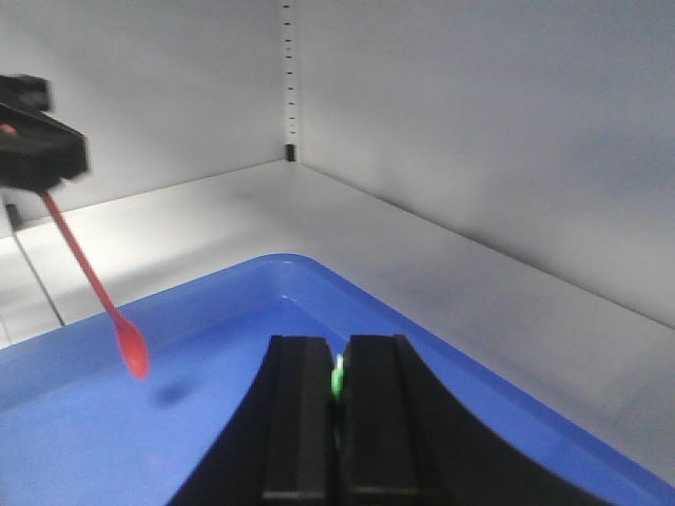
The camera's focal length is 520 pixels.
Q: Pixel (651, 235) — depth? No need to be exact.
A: 0.39 m
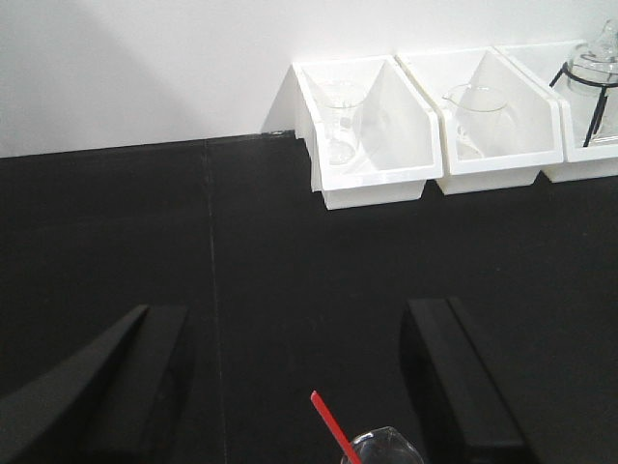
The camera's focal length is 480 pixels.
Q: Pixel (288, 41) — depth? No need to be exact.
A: 0.68 m
